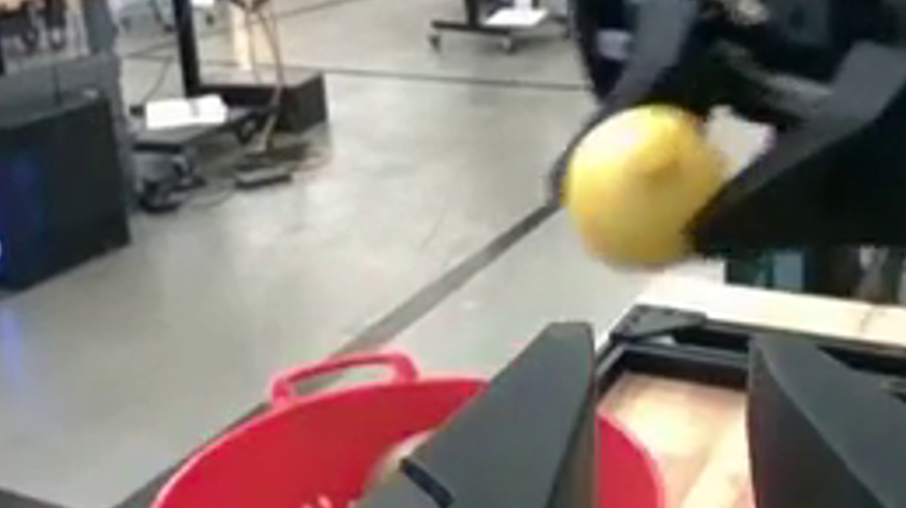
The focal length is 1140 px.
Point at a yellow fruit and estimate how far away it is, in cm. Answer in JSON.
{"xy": [641, 190], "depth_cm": 29.3}
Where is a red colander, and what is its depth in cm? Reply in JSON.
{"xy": [267, 485], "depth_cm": 37.4}
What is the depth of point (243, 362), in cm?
293.4
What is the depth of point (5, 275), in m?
3.448
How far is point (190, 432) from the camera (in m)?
2.602
